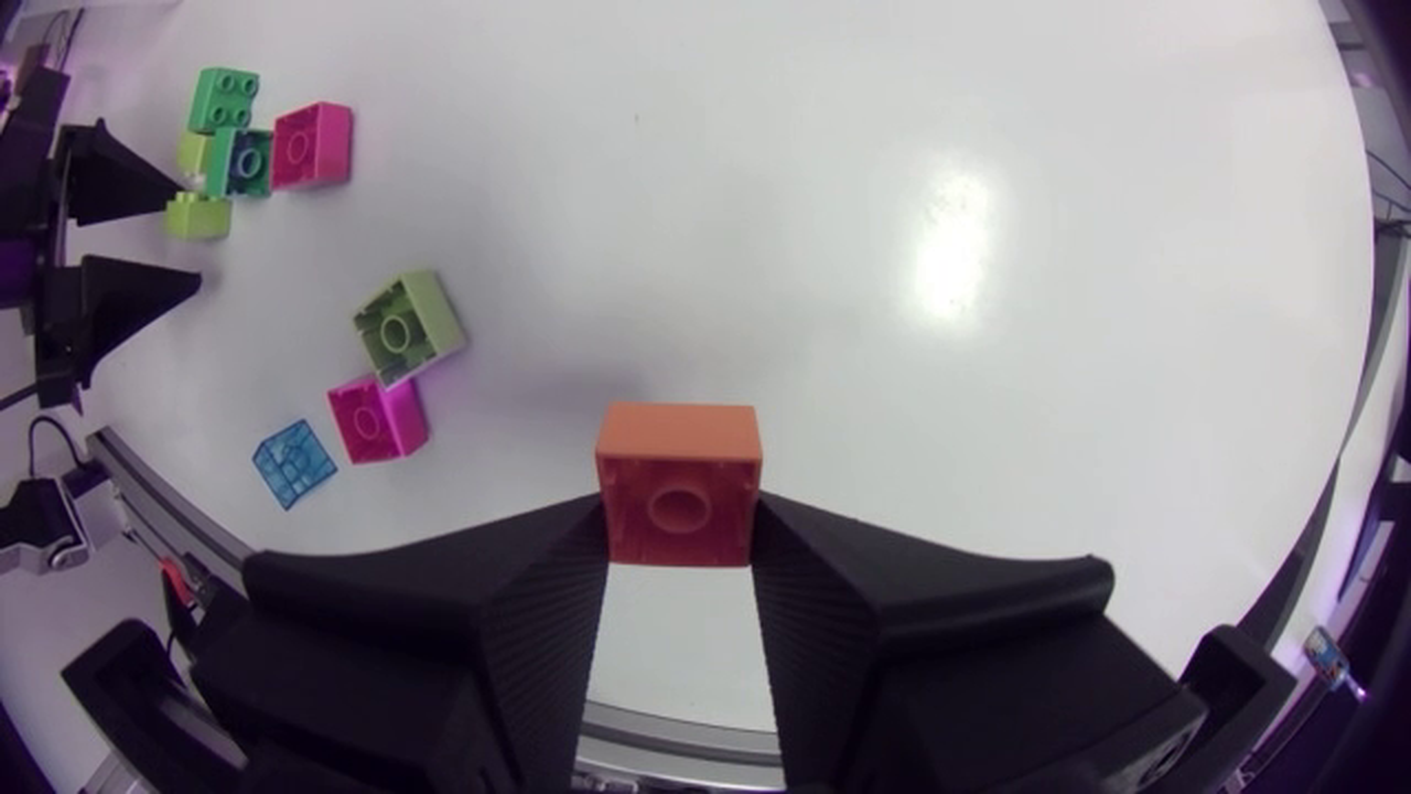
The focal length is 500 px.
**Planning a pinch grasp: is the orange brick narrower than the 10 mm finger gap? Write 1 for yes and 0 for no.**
0

